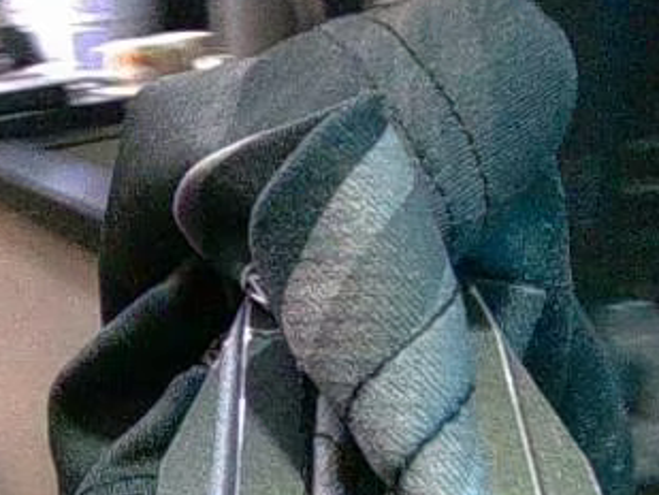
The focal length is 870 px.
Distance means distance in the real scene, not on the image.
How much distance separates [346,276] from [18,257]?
0.90 m

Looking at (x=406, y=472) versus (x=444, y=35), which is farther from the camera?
(x=444, y=35)

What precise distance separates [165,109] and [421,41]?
4.4cm

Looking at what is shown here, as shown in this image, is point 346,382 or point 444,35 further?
point 444,35

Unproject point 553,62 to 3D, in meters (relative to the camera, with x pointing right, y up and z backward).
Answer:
(0.023, 0.020, -0.093)

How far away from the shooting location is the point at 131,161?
0.407ft

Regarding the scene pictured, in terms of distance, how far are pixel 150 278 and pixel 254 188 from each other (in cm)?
4.4

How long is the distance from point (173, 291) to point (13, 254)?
0.86 meters

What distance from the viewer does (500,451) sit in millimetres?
73

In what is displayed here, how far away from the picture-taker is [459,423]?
0.07 meters

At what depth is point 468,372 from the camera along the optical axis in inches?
2.85

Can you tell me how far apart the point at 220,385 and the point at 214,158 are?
0.03m

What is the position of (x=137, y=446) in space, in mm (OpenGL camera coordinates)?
(-21, -22, -96)

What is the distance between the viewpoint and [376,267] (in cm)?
7.0

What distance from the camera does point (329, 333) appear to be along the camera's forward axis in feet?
0.23

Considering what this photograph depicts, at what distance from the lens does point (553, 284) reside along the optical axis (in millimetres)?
98

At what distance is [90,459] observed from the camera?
125 millimetres

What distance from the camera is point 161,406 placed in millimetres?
99

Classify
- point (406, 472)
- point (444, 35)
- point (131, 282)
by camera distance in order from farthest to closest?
point (131, 282), point (444, 35), point (406, 472)

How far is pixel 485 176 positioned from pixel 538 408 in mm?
22

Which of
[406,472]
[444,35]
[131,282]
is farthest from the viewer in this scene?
[131,282]

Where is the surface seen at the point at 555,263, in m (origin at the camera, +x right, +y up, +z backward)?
(0.024, -0.002, -0.096)

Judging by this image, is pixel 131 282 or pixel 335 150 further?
pixel 131 282
